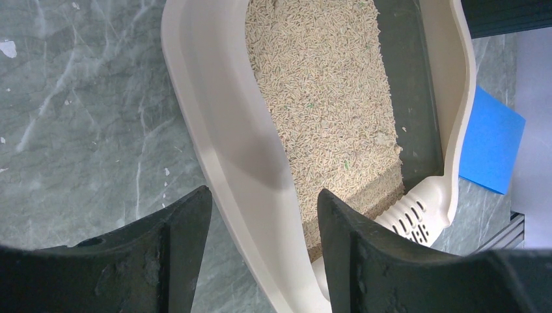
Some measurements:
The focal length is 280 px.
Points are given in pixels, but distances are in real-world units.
Input: What's the spatial distance between the spot at pixel (412, 177) and the spot at pixel (157, 296)? A rough figure will do. Tell me briefly.
Output: Around 37 centimeters.
Input: Which one is farther, camera-wise: the spot at pixel (206, 253) or the spot at pixel (157, 296)? Tell me briefly.
Output: I'd go with the spot at pixel (206, 253).
Input: Estimate how far from the lens the spot at pixel (266, 34) is. A rough figure will do. Tell me briefly.
Output: Roughly 26 centimeters.
Input: Between the spot at pixel (71, 219) and the spot at pixel (153, 296), which is further from where the shot was taken? Tell me briefly.
Output: I think the spot at pixel (71, 219).
Input: Check if the spot at pixel (412, 177) is closer to camera than the spot at pixel (101, 151).
Output: no
Input: Measure the straight-line distance from the spot at pixel (206, 253) to the spot at pixel (101, 151). A rough figure will do. Tell me briefly.
Output: Estimated: 13 centimeters.
